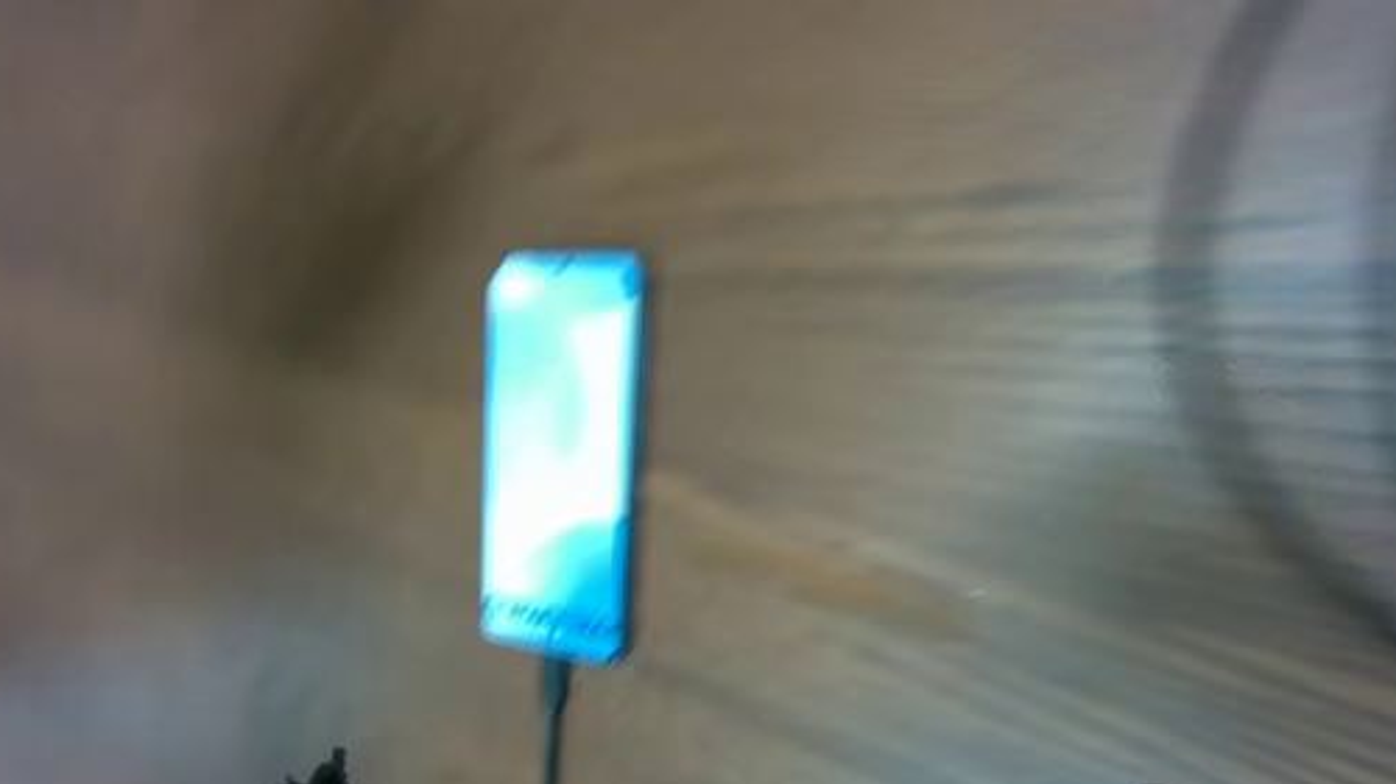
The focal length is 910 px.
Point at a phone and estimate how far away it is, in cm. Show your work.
Pixel: (565, 294)
Opposite edges: (558, 656), (567, 249)
Size in the image = sqrt((567 - 558)^2 + (656 - 249)^2) = 407 px
Real size ≈ 16.5 cm
Distance = focal length * real size / size in the image = 910 * 16.5 / 407 = 36.9 cm
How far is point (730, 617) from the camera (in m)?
0.338
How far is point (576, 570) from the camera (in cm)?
36.3
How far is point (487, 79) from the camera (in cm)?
37.5
